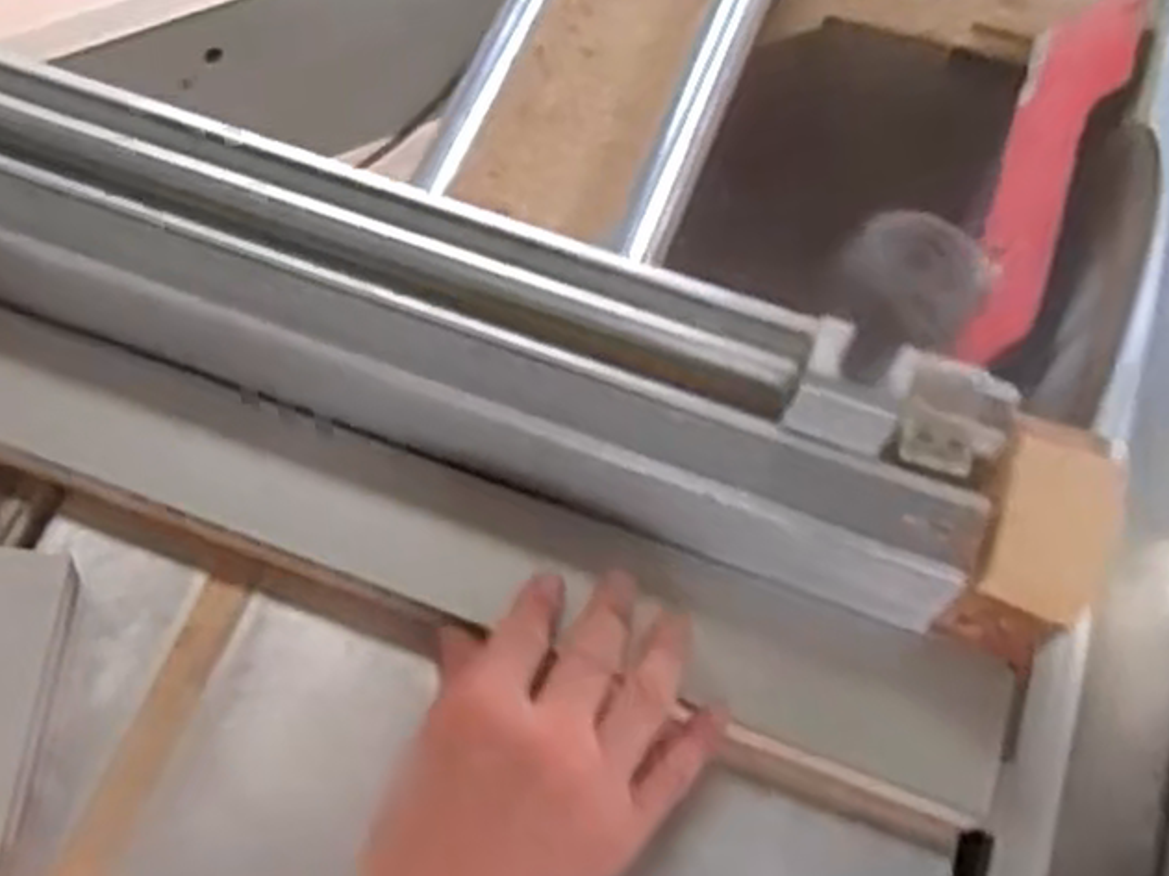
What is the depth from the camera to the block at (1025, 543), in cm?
51.2
